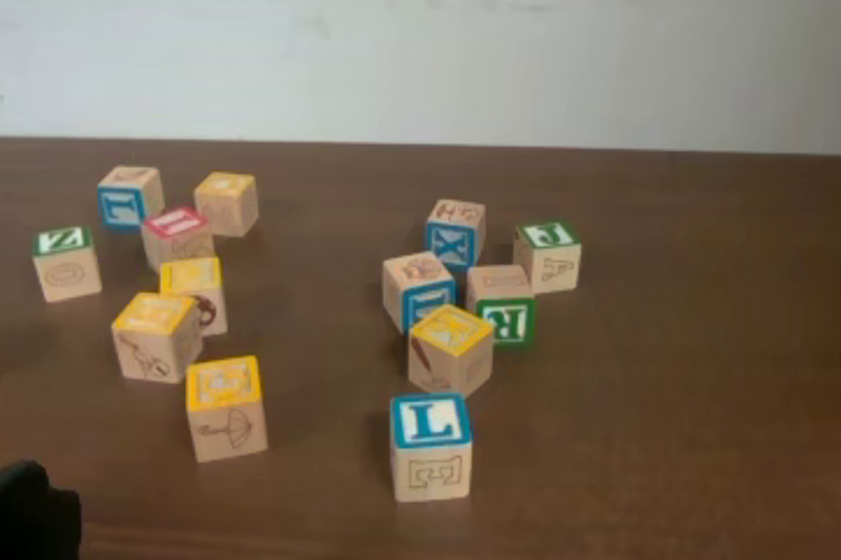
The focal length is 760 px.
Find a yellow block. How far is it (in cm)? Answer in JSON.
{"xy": [224, 384], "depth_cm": 32.5}
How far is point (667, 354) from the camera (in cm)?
39.7
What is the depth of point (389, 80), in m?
0.613
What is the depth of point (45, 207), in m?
0.534
